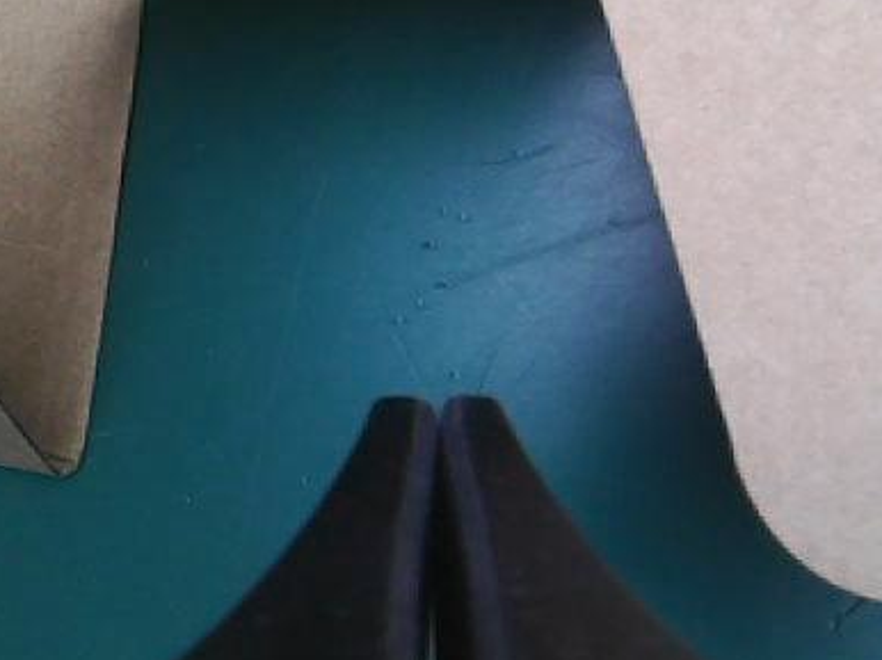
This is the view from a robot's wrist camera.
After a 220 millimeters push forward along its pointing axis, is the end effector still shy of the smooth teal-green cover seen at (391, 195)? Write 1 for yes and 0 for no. 0
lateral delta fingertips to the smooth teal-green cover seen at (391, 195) Left: 8 millimeters
